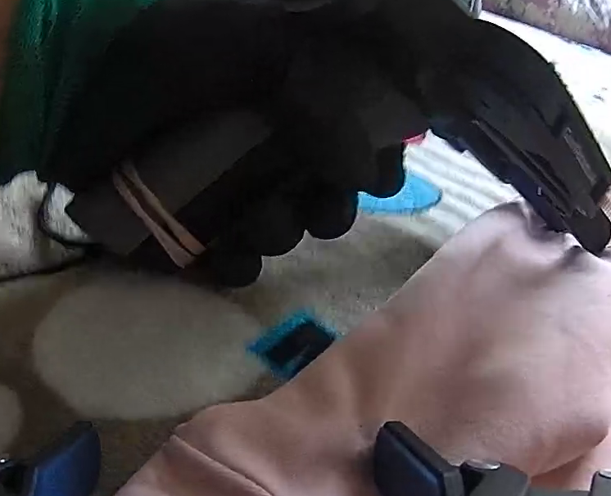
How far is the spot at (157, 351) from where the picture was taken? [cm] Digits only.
18.9
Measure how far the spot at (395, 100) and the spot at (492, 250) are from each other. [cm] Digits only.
7.1
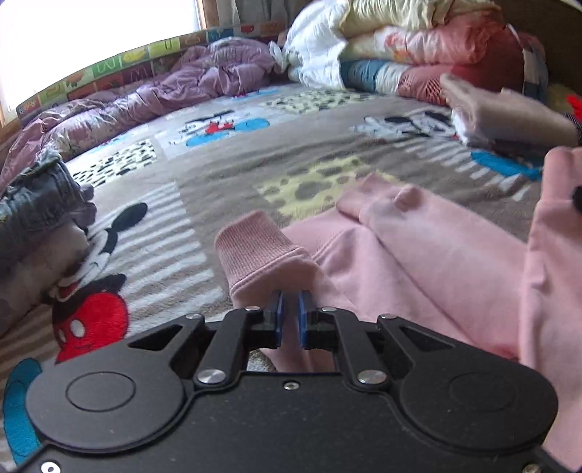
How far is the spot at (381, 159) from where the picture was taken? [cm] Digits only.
33.3
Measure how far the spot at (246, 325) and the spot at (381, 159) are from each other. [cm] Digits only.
30.6
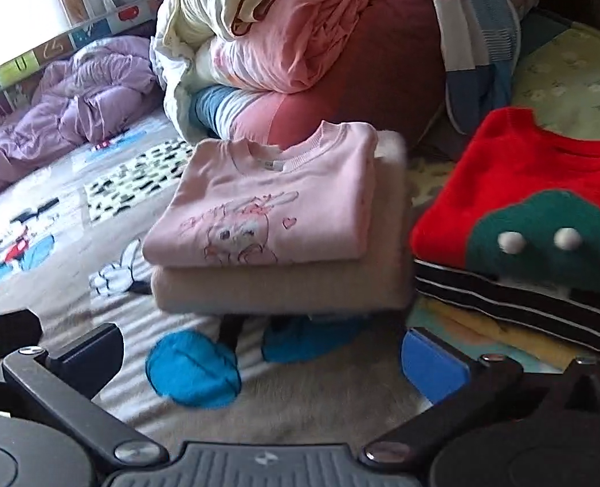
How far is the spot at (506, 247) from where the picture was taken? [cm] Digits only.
20.6
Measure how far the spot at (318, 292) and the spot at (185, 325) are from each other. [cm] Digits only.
16.2
